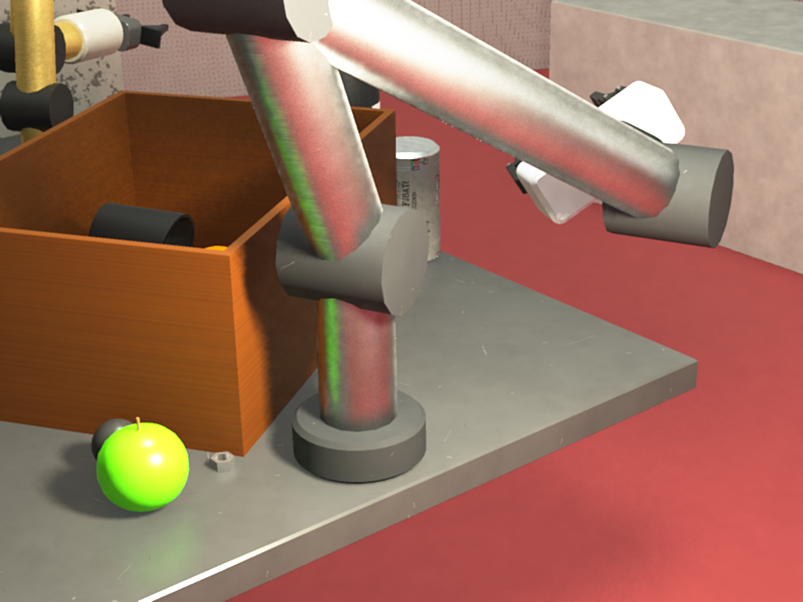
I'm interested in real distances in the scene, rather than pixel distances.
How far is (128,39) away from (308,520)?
0.81 meters

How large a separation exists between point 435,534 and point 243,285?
1194 mm

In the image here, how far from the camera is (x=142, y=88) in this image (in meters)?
4.46

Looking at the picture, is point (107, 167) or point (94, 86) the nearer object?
point (107, 167)

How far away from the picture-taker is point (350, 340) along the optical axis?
1.04 meters

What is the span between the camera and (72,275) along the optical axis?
1086 millimetres

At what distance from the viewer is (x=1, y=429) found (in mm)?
1152

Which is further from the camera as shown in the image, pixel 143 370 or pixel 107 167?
pixel 107 167

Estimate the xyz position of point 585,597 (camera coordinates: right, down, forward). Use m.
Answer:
(0.265, 0.428, 2.030)

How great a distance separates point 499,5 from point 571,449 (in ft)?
8.46

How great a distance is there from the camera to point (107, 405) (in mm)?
1125

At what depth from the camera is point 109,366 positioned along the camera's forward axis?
1.11 m

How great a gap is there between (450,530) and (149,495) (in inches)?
48.81

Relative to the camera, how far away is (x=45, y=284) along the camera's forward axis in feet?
3.60

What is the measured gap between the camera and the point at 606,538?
217.0 centimetres

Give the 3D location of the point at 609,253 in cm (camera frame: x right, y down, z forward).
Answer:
(48.0, -10.9, 324.8)

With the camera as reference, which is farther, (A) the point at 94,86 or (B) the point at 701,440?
(B) the point at 701,440
